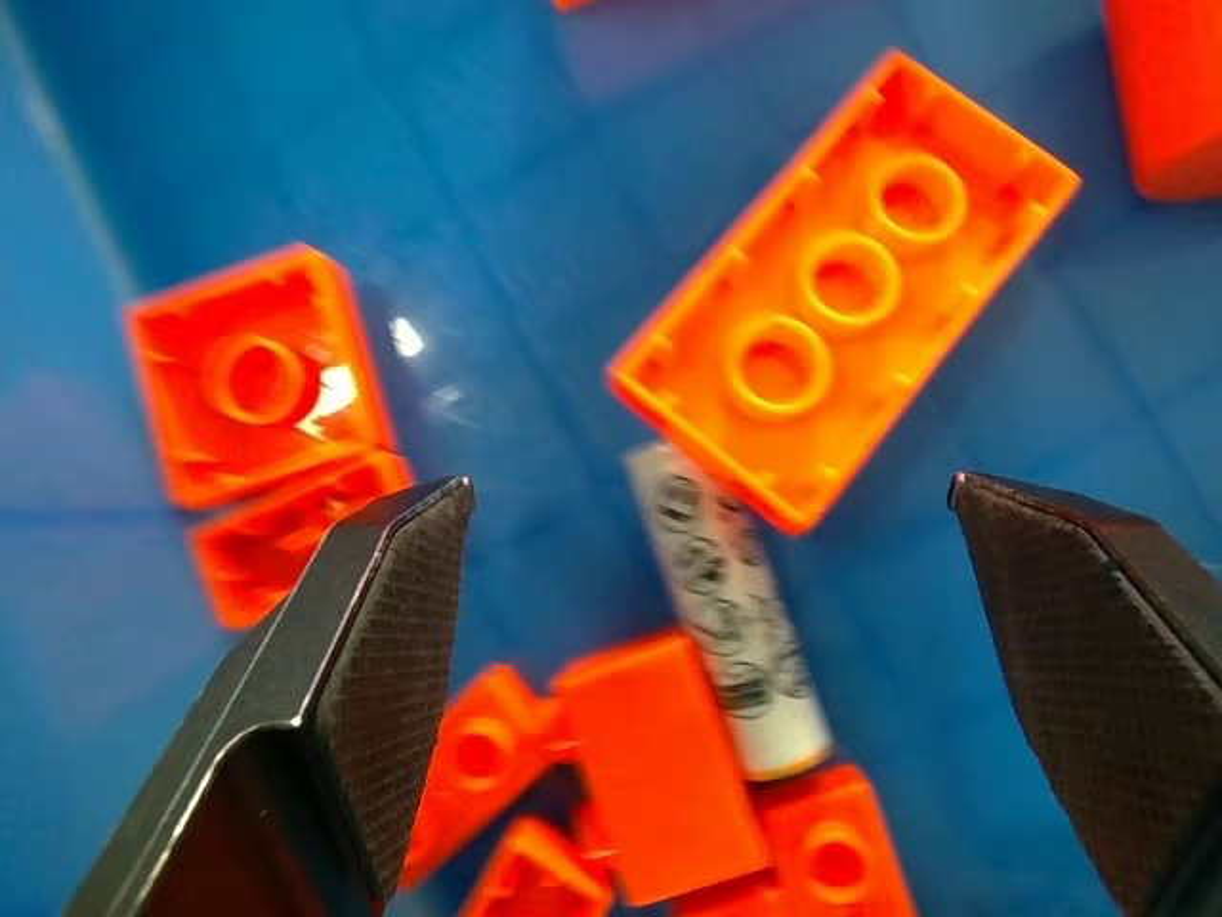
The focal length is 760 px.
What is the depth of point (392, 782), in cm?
7.0
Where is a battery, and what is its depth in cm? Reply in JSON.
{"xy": [724, 608], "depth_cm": 11.1}
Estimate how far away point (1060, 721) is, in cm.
7.7
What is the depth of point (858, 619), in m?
0.115
